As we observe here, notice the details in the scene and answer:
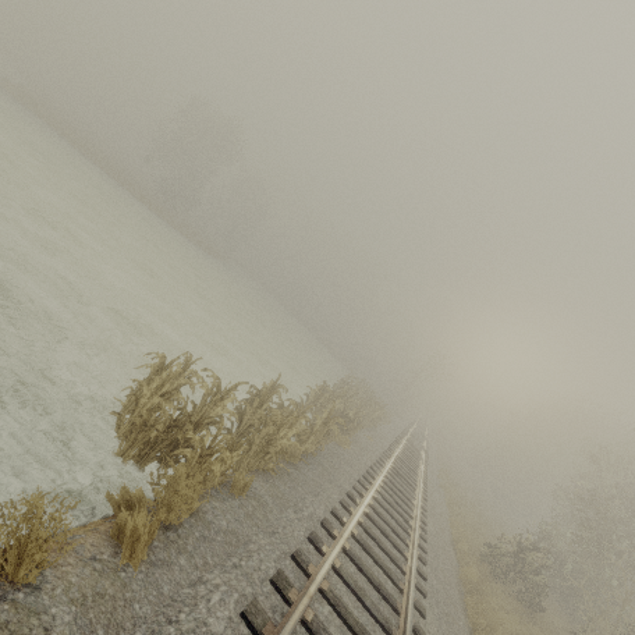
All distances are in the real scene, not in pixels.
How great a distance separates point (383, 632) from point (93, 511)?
488 cm

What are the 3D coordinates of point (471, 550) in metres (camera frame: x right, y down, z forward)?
(6.32, 9.67, 20.48)

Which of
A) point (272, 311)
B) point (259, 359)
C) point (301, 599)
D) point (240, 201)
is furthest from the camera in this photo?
point (240, 201)

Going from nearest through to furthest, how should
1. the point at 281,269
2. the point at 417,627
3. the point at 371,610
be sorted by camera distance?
the point at 371,610
the point at 417,627
the point at 281,269

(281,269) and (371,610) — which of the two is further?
(281,269)

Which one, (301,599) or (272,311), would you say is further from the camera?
(272,311)

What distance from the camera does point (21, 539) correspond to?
3.77 m

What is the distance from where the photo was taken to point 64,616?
12.3 feet

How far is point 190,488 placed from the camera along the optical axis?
611 cm

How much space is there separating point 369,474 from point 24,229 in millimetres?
13255

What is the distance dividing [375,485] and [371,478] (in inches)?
60.7

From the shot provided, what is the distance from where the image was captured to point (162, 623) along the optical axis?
4426mm

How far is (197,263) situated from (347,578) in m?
29.0

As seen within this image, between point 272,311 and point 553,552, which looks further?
point 272,311

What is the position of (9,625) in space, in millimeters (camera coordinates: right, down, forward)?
(-2300, 2267, 3365)

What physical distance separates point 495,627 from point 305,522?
8508 mm

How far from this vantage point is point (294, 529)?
805 cm

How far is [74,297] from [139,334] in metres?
2.15
